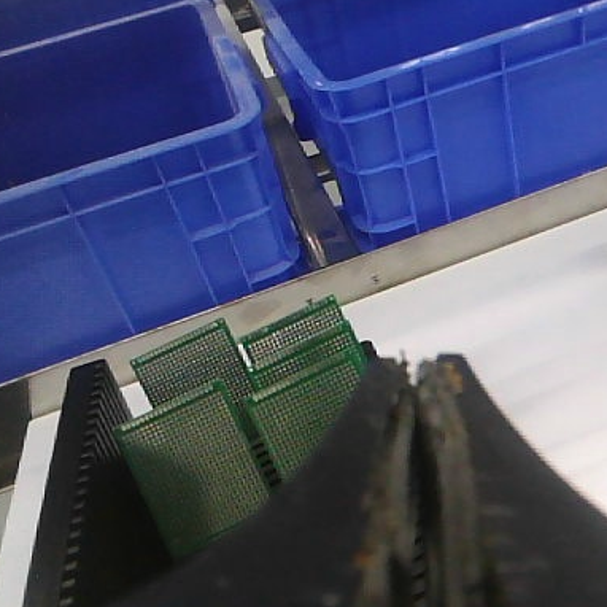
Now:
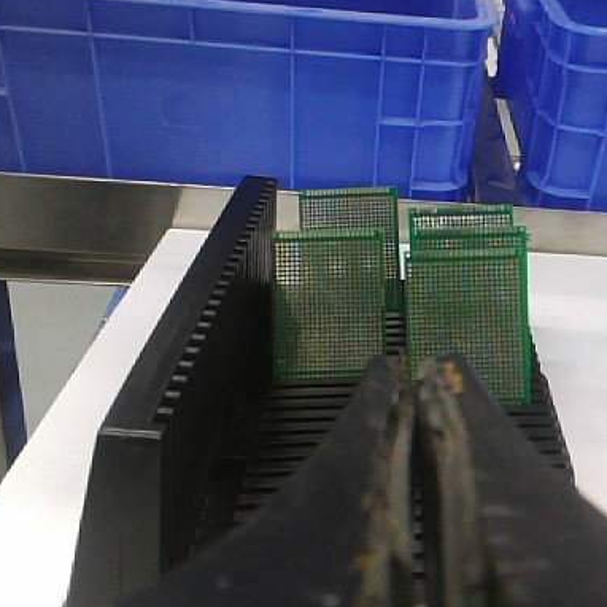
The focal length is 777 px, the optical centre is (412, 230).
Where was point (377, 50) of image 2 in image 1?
[156, 179]
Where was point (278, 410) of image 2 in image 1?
hidden
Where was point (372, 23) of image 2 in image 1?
[140, 158]
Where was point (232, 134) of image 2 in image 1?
[52, 309]
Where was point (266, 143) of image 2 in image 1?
[89, 303]
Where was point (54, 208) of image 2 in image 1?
out of view
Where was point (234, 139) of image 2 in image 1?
[55, 312]
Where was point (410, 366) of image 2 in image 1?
hidden
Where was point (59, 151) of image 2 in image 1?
out of view
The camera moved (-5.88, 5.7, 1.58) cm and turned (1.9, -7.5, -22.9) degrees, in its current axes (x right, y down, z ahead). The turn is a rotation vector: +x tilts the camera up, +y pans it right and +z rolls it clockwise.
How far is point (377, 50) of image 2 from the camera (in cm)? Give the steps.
Match in image 1: (156, 179)
Lens distortion: small
Without the rotation = (156, 179) rotated by (-1.9, 7.5, 22.9) degrees = (296, 133)
Disparity in y = 133 − 50 = 83 px
Pixels from centre = 133 − 230 = -97 px
Depth = (focal length × move down − pixels from centre × move ahead) ÷ disparity = (777 × 5.7 − (-97) × 1.58) ÷ 83 = (4428.9 − (-153.26)) ÷ 83 = 4582.16 ÷ 83 = 55.2 cm
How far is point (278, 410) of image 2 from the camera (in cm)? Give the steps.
Match in image 1: hidden, so can't triangulate
Estimated depth ≈ 38.0 cm
